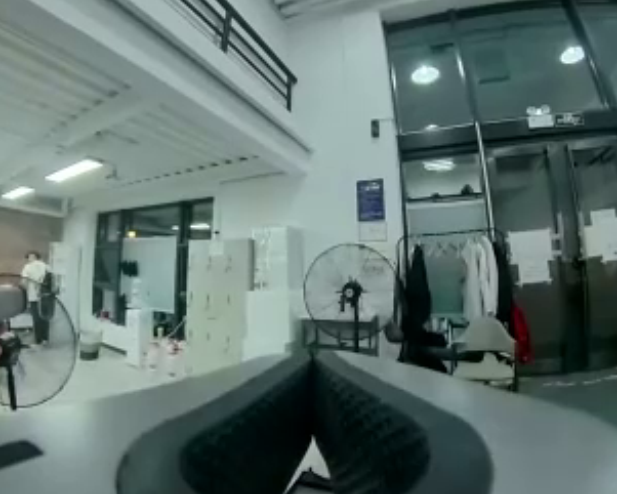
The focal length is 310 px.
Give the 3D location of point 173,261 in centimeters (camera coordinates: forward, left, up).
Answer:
(479.5, 216.2, -26.5)

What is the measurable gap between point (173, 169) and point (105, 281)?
116.44 inches

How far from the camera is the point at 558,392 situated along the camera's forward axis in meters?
2.34

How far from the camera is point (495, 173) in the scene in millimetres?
3069

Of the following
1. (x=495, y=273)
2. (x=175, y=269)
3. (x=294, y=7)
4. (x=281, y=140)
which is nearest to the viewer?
(x=495, y=273)

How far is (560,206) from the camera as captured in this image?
9.093ft

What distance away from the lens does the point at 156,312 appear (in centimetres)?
486.6

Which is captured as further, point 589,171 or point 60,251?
point 60,251

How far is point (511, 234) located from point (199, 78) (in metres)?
3.33

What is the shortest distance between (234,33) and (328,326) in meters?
3.10

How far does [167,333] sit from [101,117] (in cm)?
351.9

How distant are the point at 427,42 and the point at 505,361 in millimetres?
3911

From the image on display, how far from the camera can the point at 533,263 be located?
113.59 inches

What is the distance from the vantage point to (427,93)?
11.354 ft

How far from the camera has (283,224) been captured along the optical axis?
3.69 m

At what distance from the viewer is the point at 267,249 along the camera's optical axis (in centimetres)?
337.1

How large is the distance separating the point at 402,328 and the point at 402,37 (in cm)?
374.6

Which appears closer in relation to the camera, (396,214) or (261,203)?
(396,214)

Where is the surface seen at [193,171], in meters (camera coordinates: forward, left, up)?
(4.336, 1.704, 1.089)

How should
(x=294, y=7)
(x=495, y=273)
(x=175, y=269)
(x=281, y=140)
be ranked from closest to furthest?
(x=495, y=273) → (x=281, y=140) → (x=294, y=7) → (x=175, y=269)

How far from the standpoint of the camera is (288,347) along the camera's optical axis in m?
3.08

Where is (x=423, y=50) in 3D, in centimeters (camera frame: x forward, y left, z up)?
(348.3, -154.9, 259.2)

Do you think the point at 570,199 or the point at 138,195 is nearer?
the point at 570,199
